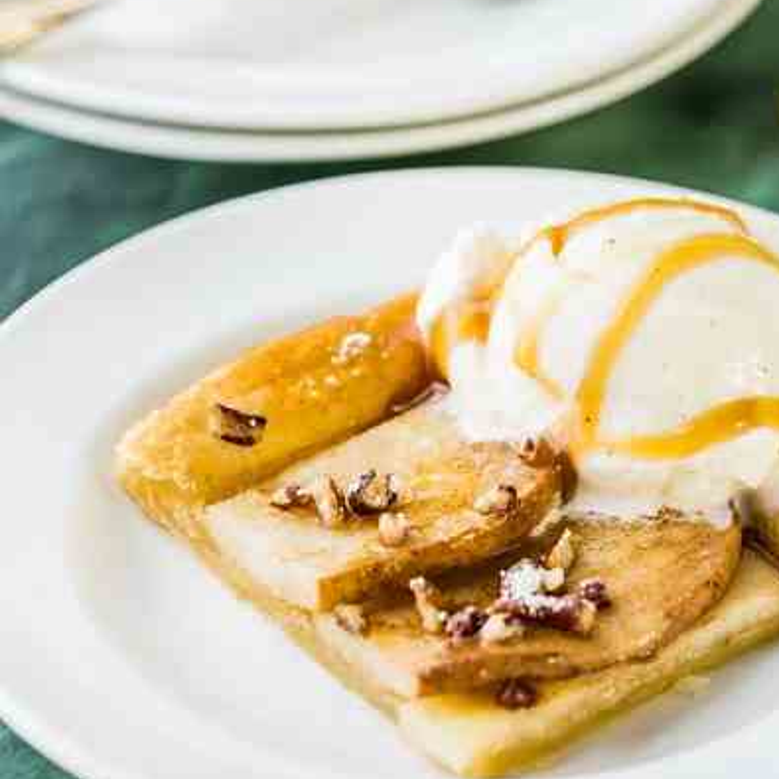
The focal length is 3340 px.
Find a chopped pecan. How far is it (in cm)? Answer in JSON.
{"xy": [551, 612], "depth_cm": 51.4}
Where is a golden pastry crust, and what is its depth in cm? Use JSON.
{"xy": [424, 446], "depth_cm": 55.5}
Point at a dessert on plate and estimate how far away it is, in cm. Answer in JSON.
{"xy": [543, 470], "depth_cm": 54.2}
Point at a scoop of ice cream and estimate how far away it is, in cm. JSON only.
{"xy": [651, 354], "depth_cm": 55.3}
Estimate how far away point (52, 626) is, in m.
0.516
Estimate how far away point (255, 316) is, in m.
0.593
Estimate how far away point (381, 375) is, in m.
0.570
